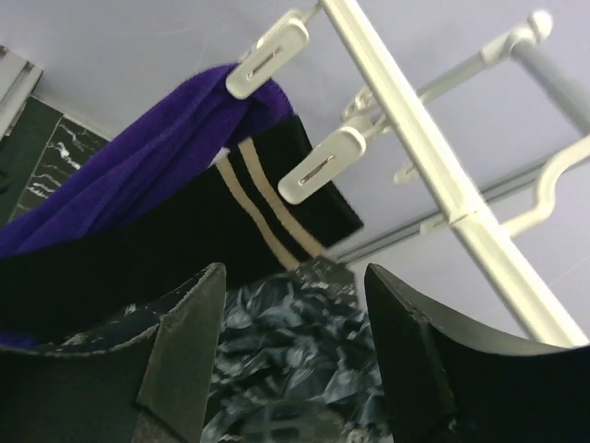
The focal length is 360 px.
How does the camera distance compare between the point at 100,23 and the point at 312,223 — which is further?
the point at 100,23

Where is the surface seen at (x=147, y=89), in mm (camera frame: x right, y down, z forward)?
(-221, -200, 525)

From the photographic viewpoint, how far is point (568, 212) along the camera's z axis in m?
0.645

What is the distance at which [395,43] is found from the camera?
1.621 feet

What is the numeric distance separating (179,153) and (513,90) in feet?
1.898

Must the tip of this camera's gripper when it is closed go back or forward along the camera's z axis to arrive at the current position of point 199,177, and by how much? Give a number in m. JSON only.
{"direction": "forward", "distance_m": 0.065}

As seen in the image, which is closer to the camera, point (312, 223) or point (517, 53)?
point (312, 223)

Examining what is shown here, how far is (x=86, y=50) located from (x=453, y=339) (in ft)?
1.896

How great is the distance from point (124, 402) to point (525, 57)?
0.411 meters

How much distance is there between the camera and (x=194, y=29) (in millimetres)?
466

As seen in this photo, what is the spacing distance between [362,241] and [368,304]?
766 millimetres

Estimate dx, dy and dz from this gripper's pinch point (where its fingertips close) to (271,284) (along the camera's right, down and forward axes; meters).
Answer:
(-0.044, 0.080, 0.458)

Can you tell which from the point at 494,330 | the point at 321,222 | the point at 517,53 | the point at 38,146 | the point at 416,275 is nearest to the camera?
the point at 494,330

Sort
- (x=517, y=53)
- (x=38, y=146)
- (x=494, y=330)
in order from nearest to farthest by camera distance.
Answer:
(x=494, y=330), (x=517, y=53), (x=38, y=146)

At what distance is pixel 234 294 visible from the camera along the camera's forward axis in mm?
576

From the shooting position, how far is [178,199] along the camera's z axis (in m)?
0.221

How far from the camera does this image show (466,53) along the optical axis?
504 millimetres

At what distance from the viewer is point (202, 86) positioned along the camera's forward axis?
0.637ft

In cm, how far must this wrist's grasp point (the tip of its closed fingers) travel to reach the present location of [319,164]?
6.1

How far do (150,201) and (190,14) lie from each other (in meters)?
0.336

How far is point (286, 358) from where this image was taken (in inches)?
18.52

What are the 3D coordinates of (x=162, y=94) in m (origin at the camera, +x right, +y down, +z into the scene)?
(-0.202, -0.194, 0.533)

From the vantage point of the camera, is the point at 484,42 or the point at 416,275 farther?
the point at 416,275

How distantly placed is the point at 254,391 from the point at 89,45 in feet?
1.655

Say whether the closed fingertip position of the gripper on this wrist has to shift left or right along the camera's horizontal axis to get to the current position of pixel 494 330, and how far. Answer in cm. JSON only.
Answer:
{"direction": "right", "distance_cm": 4.6}

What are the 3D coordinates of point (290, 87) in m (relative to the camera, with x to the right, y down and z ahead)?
(-0.012, -0.208, 0.544)

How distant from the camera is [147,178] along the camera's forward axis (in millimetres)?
215
